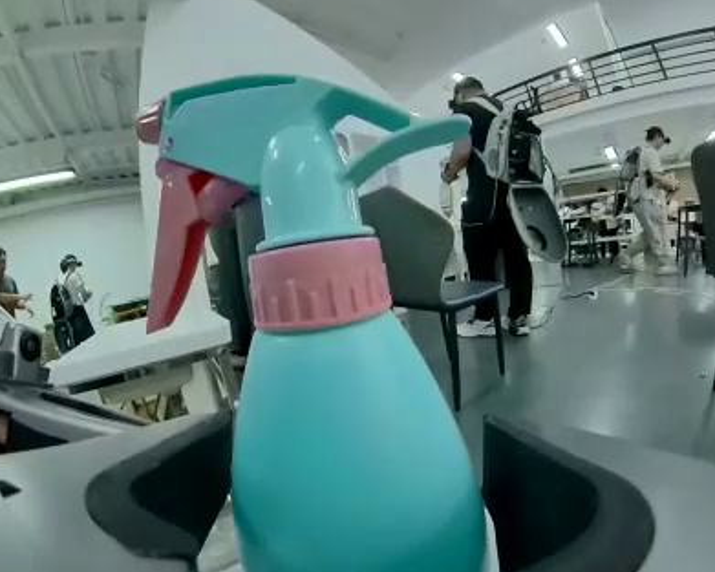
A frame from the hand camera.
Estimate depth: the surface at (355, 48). 5.352 metres
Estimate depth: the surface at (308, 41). 2.463 metres
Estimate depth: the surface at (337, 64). 2.723 metres
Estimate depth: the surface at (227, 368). 0.661 metres
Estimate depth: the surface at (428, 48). 5.068 metres
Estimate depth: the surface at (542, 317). 1.769 metres
